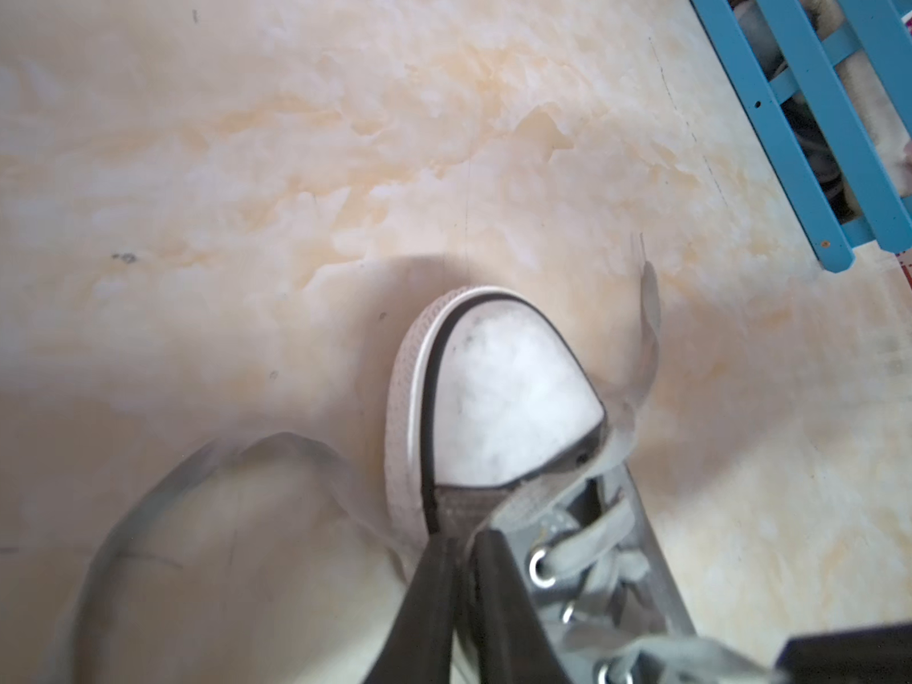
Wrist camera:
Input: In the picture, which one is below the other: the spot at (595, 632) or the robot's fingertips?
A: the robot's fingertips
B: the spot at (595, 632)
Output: B
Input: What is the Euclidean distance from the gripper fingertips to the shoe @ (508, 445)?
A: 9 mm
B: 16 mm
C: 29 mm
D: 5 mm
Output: C
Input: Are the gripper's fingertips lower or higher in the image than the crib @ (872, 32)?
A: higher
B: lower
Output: B
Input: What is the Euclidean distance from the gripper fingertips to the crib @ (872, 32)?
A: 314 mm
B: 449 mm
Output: B
